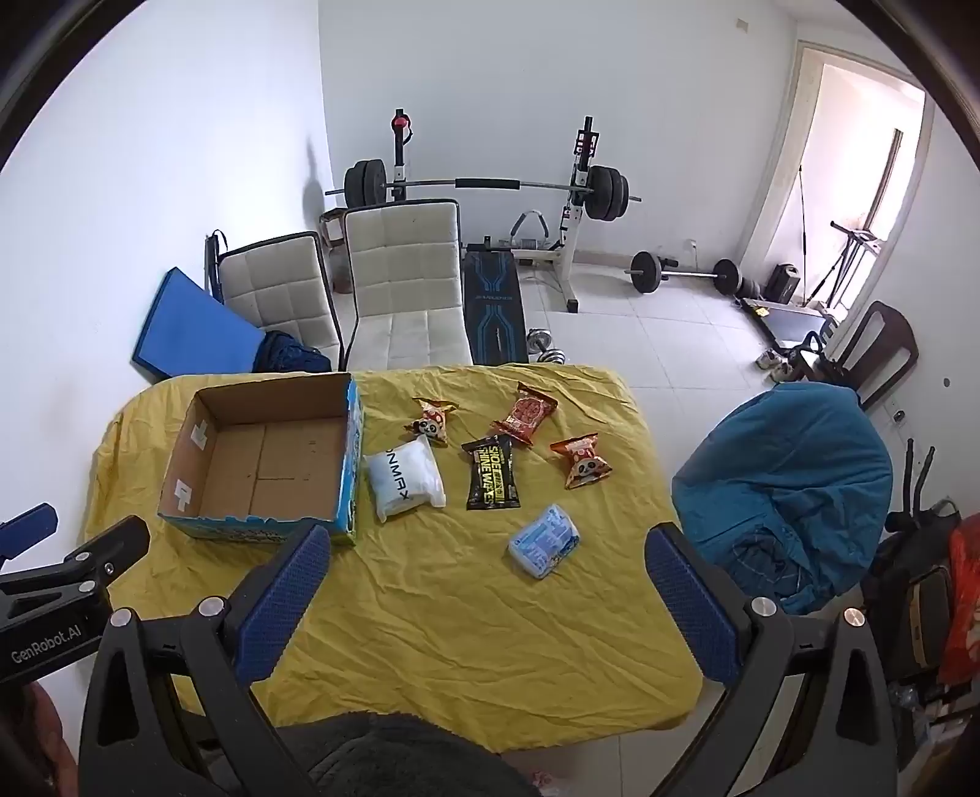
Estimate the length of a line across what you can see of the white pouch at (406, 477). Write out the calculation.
True span ≈ 10.8 cm
Edge pixels: (371, 486), (437, 470)
Apparent span = √((437 − 371)² + (486 − 470)²) = 68 px
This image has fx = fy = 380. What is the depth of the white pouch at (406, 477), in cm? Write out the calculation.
Depth = focal length × true span / apparent span = 380 × 10.8 / 68 = 60.4 cm
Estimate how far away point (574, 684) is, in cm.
42.3
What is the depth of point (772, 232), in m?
2.08
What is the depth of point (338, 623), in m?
0.46
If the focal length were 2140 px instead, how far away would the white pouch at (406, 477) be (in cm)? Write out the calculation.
Depth = focal length × true span / apparent span = 2140 × 10.8 / 68 = 339.9 cm
